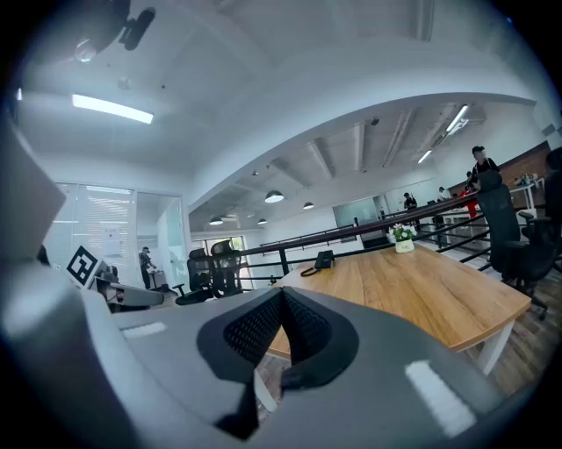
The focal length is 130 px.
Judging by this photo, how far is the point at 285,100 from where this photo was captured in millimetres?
1460

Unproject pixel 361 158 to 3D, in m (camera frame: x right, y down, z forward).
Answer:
(3.062, -2.563, 4.413)

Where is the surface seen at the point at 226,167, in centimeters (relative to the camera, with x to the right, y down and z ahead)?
(-93.8, -94.6, 200.4)

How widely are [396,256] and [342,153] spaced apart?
16.158 feet

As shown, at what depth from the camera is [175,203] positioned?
8.605 ft

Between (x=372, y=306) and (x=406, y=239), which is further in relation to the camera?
(x=406, y=239)

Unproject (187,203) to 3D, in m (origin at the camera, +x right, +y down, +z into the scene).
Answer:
(-2.140, -0.452, 2.593)

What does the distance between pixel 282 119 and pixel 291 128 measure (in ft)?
0.804

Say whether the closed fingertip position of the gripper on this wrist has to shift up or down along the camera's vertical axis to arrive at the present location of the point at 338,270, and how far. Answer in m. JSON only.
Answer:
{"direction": "down", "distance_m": 0.251}

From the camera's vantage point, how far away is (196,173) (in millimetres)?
2601

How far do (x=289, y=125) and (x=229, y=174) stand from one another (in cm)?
113.5

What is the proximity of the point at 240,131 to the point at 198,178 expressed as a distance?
1415 millimetres

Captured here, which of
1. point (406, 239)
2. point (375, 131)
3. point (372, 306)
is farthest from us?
point (375, 131)

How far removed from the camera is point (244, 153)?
1.791 meters

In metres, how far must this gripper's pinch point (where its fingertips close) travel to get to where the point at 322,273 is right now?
0.825

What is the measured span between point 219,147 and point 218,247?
6.149 feet

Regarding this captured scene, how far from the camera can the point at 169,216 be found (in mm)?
2863

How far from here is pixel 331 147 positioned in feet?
13.266

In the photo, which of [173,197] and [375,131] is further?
[375,131]

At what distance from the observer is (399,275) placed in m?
0.458

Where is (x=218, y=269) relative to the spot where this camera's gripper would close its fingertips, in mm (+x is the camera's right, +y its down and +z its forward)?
(-800, 521, 1411)

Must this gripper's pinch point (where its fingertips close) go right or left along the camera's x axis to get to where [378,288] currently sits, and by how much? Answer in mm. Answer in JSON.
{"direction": "right", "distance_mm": 395}

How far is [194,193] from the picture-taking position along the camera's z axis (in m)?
2.550

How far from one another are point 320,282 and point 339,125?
1.632 m

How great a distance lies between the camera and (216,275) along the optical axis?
150.8 cm

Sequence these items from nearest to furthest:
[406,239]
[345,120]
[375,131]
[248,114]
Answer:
[406,239] → [345,120] → [248,114] → [375,131]
